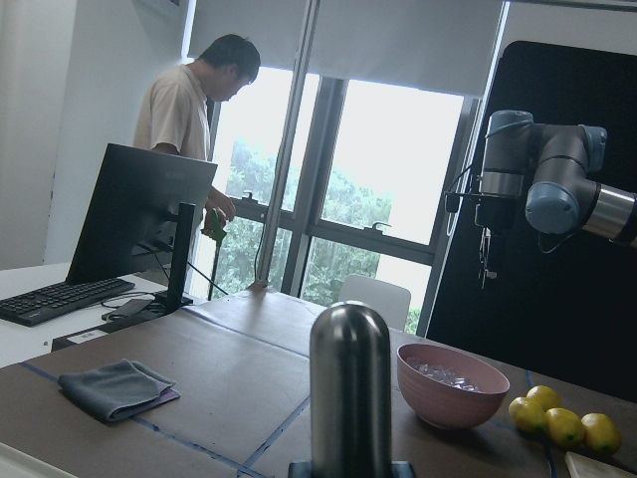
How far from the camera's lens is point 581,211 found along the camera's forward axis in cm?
71.7

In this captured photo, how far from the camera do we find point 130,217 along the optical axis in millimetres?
1103

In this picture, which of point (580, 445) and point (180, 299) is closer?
point (580, 445)

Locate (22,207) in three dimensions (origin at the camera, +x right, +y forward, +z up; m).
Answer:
(-1.386, 2.158, 0.160)

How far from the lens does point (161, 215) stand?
1222 millimetres

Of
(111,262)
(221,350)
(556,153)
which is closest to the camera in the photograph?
(556,153)

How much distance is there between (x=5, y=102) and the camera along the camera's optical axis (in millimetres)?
2118

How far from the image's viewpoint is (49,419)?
59.0 centimetres

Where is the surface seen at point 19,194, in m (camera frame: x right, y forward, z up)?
(-1.399, 2.156, 0.220)

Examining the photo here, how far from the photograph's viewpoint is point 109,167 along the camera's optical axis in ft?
3.190

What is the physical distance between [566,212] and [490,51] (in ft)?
6.073

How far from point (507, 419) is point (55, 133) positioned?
2.115 meters

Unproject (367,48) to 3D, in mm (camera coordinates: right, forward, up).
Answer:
(257, 2440, 1019)

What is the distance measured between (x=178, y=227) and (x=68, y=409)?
2.127 feet

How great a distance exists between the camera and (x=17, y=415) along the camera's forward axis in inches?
22.98

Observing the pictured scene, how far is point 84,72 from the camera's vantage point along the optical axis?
2.126 meters

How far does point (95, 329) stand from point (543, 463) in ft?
2.926

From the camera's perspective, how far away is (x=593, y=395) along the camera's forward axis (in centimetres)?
110.5

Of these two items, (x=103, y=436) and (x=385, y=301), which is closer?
(x=103, y=436)

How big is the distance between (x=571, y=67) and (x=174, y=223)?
1.915 meters

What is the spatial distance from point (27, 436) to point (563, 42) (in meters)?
2.492

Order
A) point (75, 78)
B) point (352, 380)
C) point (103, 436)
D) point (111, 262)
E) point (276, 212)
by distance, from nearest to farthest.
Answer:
1. point (352, 380)
2. point (103, 436)
3. point (111, 262)
4. point (276, 212)
5. point (75, 78)

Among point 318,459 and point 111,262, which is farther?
point 111,262
